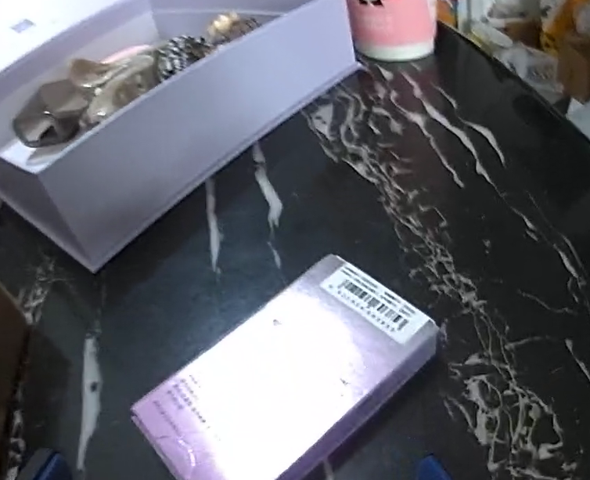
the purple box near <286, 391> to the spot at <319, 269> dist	5 cm
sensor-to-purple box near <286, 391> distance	14 cm
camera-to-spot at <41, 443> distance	15 cm
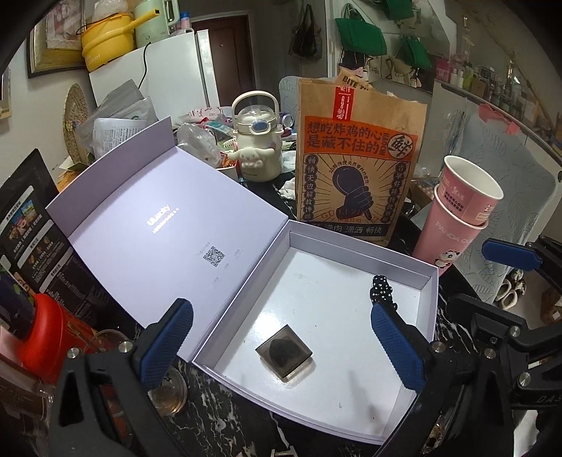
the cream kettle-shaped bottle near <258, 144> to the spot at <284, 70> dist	257 cm
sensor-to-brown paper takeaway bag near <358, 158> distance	23 cm
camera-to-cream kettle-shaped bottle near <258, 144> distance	38 cm
